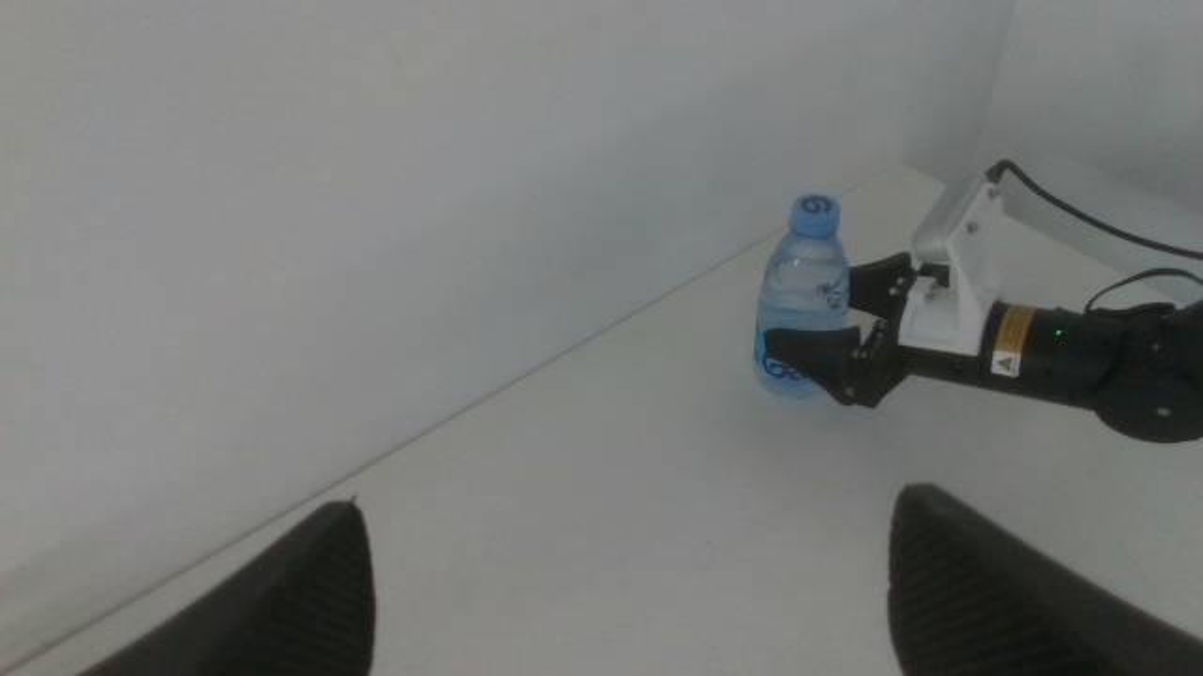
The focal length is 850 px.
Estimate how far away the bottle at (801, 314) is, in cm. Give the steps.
Actual size ~ 14.9 cm
Opposite edges: (794, 397), (813, 193)
Size in pixels = sqrt((813 - 794)**2 + (397 - 193)**2) = 205 px
Depth = focal length * actual size / size in pixels = 850 * 14.9 / 205 = 61.8 cm
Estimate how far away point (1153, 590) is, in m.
0.533
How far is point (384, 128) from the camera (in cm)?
51.8
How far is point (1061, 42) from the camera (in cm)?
83.1
